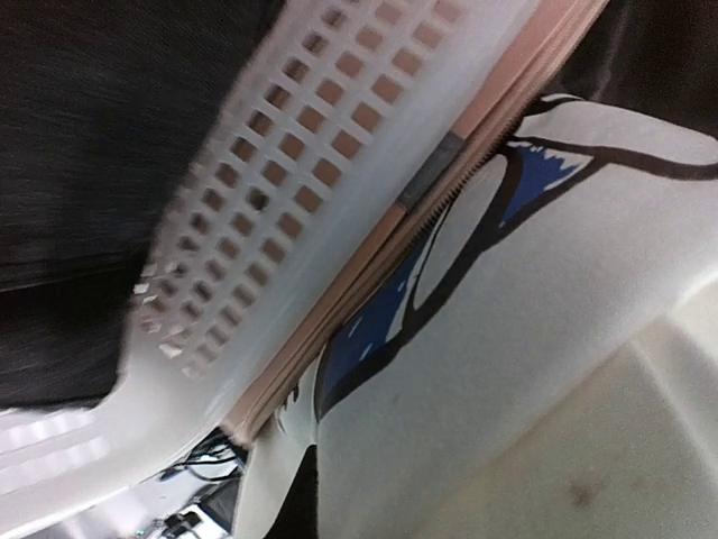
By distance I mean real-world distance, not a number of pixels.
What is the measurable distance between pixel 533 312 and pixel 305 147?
82mm

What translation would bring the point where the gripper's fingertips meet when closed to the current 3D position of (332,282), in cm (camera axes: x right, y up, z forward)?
(-0.5, 4.6, 4.1)

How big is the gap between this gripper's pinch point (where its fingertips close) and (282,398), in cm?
7.3

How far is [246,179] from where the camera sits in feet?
0.400

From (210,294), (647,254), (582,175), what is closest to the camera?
(647,254)

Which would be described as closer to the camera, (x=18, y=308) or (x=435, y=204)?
(x=18, y=308)

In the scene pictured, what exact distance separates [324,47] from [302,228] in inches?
2.31

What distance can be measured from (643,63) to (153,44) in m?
0.393

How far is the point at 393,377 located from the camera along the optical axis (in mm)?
96

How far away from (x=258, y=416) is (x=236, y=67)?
14.5cm

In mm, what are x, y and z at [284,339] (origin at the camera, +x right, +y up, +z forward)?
(-25, -29, 144)

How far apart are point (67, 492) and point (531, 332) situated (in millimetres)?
163

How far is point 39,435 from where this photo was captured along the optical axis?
3.92 inches

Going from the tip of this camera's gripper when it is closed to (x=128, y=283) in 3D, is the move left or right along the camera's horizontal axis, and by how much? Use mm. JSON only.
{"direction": "left", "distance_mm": 68}

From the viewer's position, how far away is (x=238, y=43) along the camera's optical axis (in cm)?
7.9

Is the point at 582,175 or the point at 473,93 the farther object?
the point at 473,93

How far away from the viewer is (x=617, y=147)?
0.081 m

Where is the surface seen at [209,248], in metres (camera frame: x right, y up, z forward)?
(-0.050, 0.005, 0.130)

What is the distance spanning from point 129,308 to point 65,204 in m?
0.048

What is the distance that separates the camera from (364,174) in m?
0.116

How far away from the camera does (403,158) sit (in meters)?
0.114

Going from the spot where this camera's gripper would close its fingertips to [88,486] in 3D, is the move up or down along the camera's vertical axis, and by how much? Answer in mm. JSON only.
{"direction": "down", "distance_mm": 35}

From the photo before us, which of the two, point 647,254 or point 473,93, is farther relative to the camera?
point 473,93

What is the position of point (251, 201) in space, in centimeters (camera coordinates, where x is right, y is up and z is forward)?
(-3.2, 2.1, 12.3)

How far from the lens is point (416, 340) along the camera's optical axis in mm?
98

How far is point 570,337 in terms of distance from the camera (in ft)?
0.210

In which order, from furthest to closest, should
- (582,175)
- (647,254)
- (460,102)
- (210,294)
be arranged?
1. (210,294)
2. (460,102)
3. (582,175)
4. (647,254)
